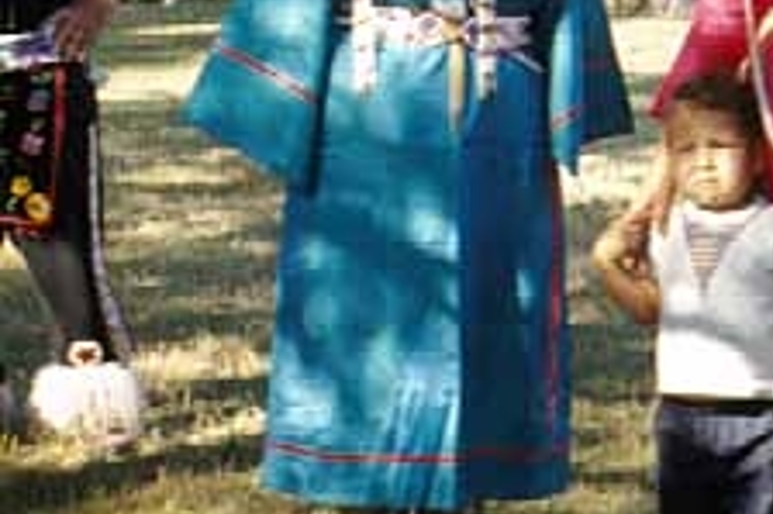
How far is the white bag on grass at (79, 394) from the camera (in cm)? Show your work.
Edge pixels: (28, 398), (143, 398)
Physical size ≈ 26.2 cm
Size in pixels = 143 - 28 = 115 px
Focal length ≈ 2800 px
Depth = focal length · physical size / size in pixels = 2800 · 26.2 / 115 = 637.9 cm
